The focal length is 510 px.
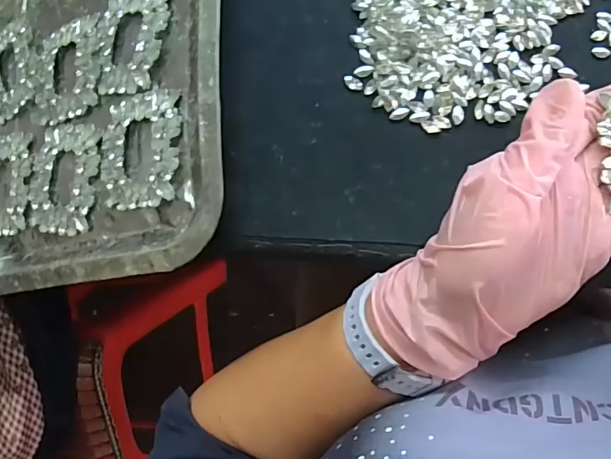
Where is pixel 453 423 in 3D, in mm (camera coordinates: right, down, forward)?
(64, 86, 210)

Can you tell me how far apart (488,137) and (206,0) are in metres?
0.16

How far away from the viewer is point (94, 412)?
0.62m

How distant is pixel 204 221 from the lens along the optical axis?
24.8 centimetres

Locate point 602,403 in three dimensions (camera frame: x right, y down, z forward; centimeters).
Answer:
(14.4, 8.4, 21.0)

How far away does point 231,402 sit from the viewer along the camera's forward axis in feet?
0.93

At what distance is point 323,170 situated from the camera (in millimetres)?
255

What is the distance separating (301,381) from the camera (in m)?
0.26

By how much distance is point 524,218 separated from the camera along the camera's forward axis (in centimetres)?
17.7

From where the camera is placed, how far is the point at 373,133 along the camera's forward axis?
9.80 inches

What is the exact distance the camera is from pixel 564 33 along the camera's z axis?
22.5cm

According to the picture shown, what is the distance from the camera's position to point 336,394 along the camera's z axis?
0.25 metres

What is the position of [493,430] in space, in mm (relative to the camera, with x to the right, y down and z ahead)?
(81, 89, 203)
